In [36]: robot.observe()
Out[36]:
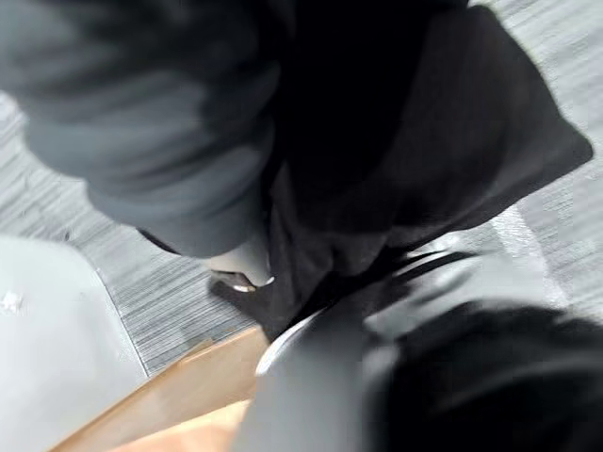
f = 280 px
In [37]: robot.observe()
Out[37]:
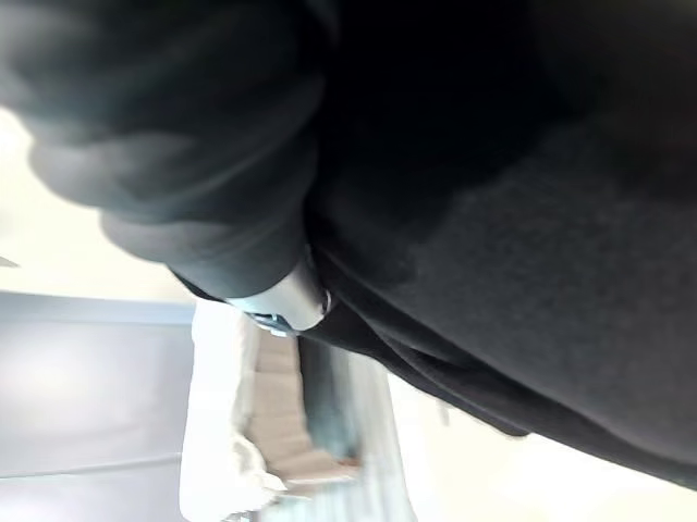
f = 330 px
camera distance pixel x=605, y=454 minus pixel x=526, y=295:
25 millimeters
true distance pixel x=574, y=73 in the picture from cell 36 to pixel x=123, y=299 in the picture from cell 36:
1199 millimeters
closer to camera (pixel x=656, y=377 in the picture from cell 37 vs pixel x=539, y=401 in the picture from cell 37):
pixel x=656, y=377 in the picture from cell 37
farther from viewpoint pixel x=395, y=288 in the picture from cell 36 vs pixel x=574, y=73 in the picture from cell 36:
pixel x=574, y=73 in the picture from cell 36
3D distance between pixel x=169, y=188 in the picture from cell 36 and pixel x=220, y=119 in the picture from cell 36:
25 millimeters
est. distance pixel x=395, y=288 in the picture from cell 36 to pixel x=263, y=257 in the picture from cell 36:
56 millimeters
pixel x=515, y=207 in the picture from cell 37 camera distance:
80 millimeters
